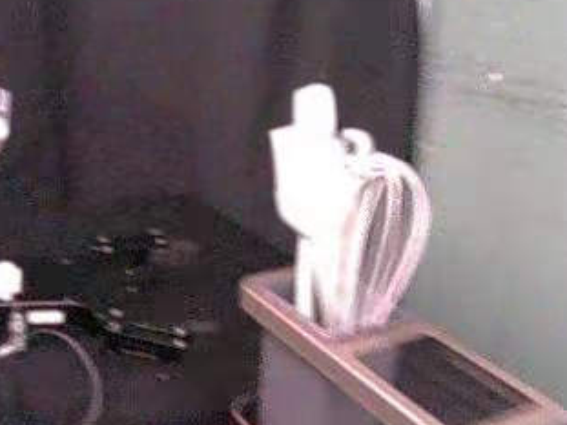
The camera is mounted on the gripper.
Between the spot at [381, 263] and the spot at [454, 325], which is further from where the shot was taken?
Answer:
the spot at [454, 325]
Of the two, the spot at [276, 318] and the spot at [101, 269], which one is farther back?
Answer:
the spot at [101, 269]
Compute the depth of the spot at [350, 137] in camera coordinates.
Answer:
375 mm
